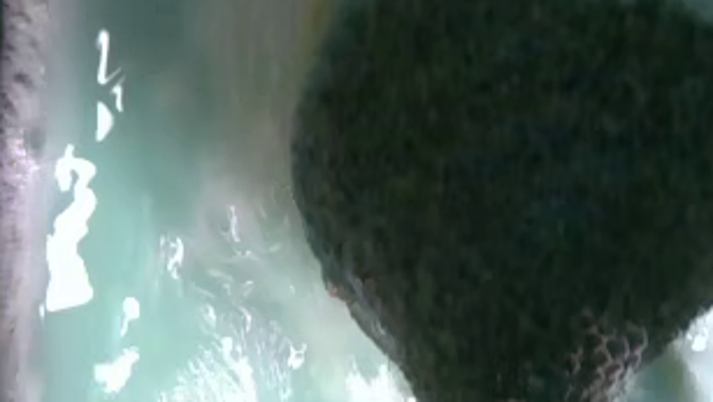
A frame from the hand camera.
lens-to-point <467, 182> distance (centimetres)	8
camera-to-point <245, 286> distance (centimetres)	10
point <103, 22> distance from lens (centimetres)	9
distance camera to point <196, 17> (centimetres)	9
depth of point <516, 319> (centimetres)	8
